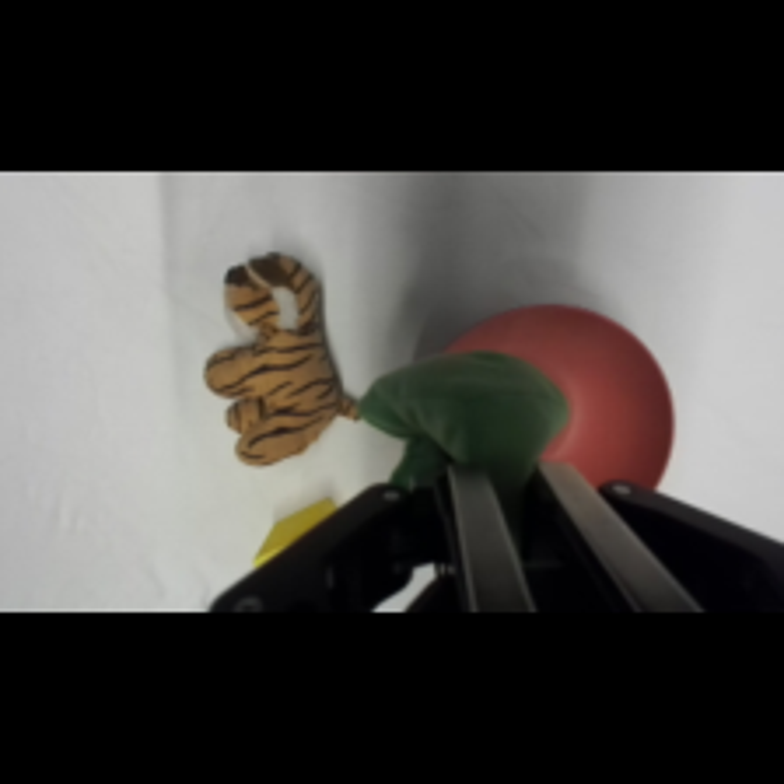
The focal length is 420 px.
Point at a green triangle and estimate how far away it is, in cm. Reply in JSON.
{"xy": [463, 411], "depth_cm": 13.0}
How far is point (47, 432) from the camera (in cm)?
34.0
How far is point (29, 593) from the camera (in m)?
0.373
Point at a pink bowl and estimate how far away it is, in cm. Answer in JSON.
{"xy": [614, 383], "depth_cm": 29.1}
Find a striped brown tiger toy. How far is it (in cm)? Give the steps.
Pixel: (278, 362)
Opposite edges: (242, 264), (297, 452)
Span in pixels = sqrt((297 - 242)^2 + (452 - 264)^2) = 196 px
Real span ≈ 12.5 cm
Depth = focal length * real span / span in pixels = 420 * 12.5 / 196 = 26.8 cm
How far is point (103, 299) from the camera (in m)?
0.318
